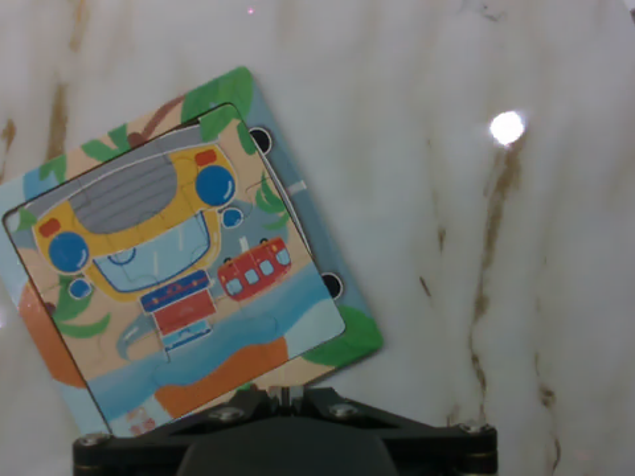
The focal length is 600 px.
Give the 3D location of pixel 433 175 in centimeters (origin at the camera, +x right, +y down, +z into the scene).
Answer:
(5.4, -2.9, 28.1)

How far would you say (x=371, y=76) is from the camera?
279mm

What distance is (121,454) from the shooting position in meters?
0.11

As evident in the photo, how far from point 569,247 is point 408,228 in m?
0.07

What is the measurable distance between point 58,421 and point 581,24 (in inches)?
12.06

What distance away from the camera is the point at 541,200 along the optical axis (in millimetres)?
283

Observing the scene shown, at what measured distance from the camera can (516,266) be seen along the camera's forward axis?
0.28 metres

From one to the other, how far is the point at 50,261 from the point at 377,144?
0.16 m

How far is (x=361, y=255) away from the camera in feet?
0.93

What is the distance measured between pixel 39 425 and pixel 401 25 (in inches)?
9.98

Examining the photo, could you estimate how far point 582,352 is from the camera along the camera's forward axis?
11.26 inches

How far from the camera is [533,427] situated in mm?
287

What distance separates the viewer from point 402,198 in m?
0.28

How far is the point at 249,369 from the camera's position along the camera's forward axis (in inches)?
10.97

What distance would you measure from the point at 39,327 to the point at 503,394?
0.22 metres

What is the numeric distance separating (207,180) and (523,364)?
6.74 inches

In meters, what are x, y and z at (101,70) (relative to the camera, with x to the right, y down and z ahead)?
(-0.101, -0.078, 0.276)

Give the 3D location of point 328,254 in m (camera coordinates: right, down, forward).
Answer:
(0.005, 0.008, 0.279)
